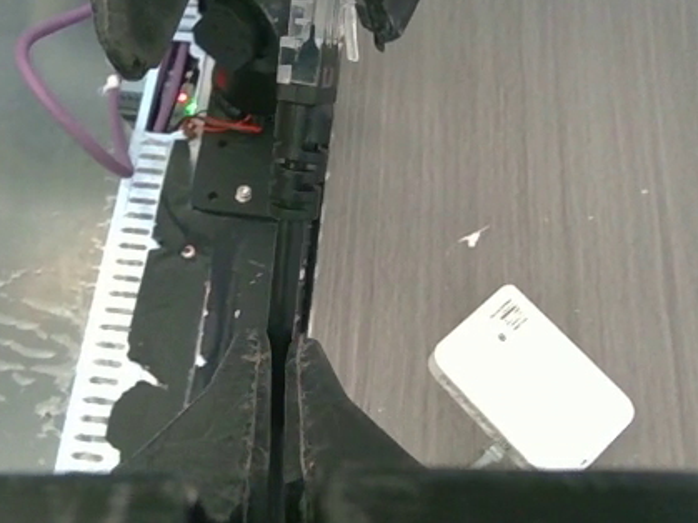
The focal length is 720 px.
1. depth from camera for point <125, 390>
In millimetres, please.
Approximately 413 mm.
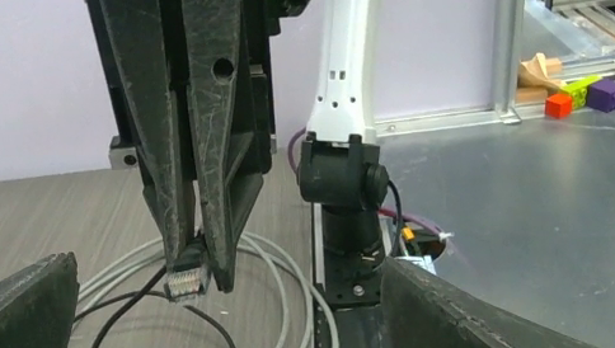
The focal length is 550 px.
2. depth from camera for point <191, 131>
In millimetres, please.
Approximately 200 mm.
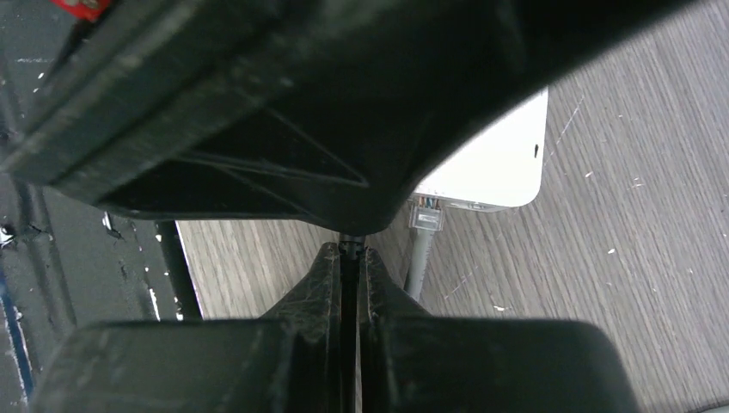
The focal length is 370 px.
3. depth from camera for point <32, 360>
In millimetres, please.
Approximately 140 mm.
